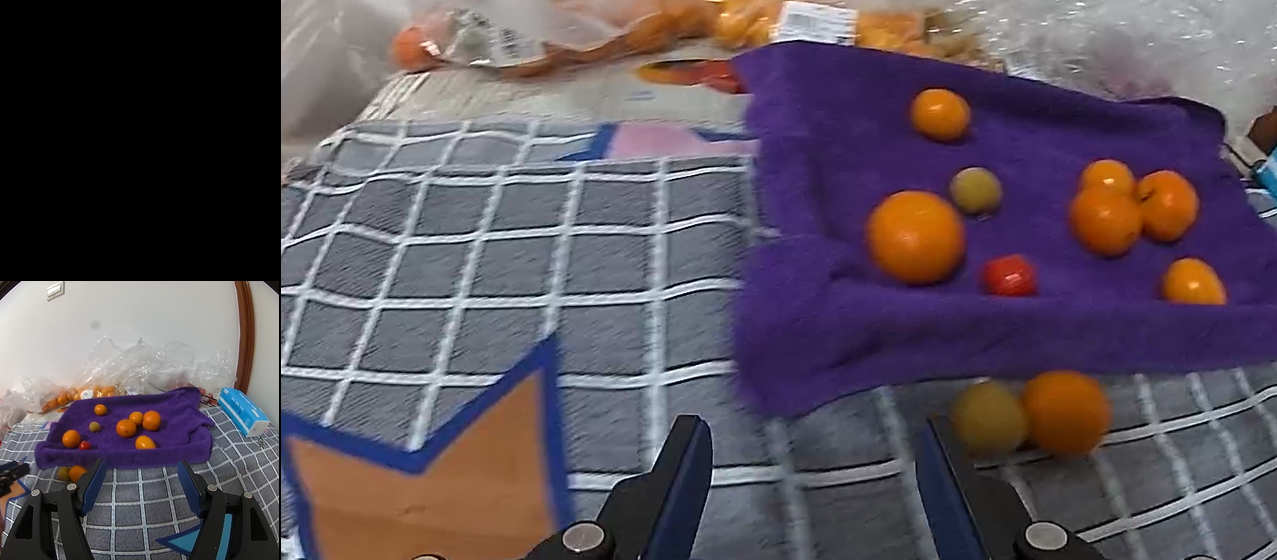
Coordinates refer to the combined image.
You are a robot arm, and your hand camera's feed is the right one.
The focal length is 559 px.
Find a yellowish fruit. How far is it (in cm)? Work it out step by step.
Location: (988, 416)
Endpoints: (976, 381), (1001, 455)
Apparent span = √((1001 - 976)² + (455 - 381)²) = 78 px
Physical span ≈ 2.6 cm
Depth = focal length × physical span / apparent span = 559 × 2.6 / 78 = 18.6 cm
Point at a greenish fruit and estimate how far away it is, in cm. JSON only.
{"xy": [974, 188], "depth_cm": 26.6}
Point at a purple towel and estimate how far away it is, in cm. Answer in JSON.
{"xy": [823, 310], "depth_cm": 17.6}
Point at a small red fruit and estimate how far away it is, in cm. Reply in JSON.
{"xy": [1009, 275], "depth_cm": 22.2}
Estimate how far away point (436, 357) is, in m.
0.173
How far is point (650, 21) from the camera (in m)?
0.347
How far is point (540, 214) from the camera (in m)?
0.232
